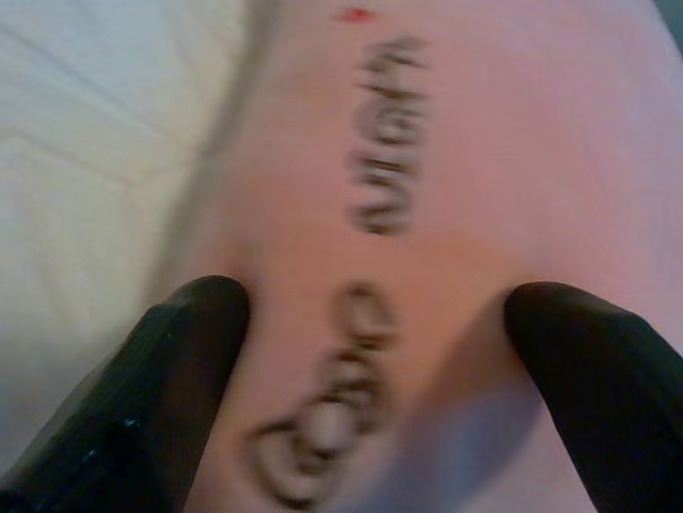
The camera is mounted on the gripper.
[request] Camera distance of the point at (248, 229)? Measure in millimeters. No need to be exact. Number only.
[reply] 103
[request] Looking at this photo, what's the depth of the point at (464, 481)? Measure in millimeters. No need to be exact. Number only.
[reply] 91
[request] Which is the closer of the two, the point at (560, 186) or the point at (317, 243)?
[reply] point at (317, 243)
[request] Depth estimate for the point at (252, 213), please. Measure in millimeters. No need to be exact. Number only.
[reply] 104
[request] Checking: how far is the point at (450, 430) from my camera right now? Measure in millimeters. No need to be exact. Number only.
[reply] 92
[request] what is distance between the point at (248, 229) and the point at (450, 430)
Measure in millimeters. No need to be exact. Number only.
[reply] 63
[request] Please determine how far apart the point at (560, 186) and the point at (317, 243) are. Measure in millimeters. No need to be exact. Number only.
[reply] 71
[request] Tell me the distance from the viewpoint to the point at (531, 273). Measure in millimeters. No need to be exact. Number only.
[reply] 108
